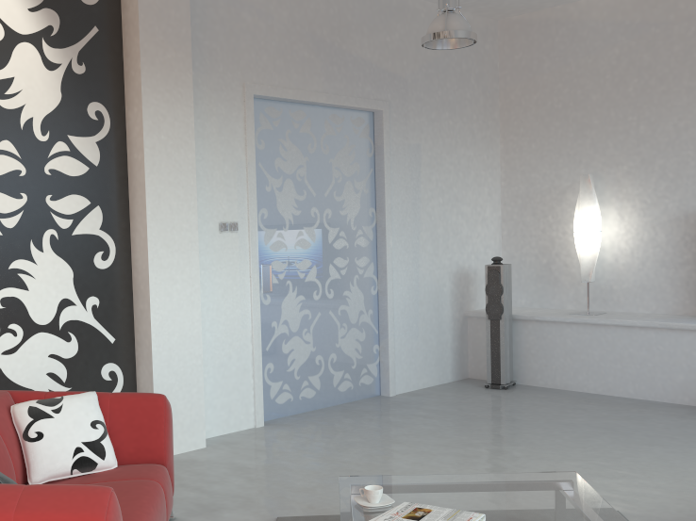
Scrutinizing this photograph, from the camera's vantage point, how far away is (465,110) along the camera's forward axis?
8.08m

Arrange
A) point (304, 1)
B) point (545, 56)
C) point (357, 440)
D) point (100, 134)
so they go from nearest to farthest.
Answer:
point (100, 134) → point (357, 440) → point (304, 1) → point (545, 56)

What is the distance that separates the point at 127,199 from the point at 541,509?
3.31 meters

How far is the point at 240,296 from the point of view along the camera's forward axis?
6.09 m

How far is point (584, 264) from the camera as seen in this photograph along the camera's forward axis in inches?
296

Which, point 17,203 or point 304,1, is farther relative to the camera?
point 304,1

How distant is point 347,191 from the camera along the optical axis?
7.04 metres

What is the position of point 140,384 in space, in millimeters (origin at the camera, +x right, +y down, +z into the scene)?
(-1369, 820, 5422)

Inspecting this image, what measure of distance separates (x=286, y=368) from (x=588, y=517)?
140 inches

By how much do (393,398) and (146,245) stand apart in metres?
2.83

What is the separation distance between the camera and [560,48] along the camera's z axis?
8015mm

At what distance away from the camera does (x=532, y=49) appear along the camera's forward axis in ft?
27.0

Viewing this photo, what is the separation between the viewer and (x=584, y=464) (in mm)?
5084

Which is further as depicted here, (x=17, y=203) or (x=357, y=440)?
(x=357, y=440)

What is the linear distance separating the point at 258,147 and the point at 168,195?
1142 mm

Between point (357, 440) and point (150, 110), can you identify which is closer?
point (150, 110)

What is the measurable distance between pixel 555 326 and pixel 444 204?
149 centimetres

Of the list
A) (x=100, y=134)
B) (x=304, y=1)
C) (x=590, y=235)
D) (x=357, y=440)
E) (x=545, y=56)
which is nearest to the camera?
(x=100, y=134)

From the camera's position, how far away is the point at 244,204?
6.12m

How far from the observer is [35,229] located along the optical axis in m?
4.94

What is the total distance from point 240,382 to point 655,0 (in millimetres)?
4813

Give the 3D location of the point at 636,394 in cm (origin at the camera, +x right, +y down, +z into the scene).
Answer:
(237, 110, 700)

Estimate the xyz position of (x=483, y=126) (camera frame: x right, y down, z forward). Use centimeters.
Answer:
(132, -131, 830)
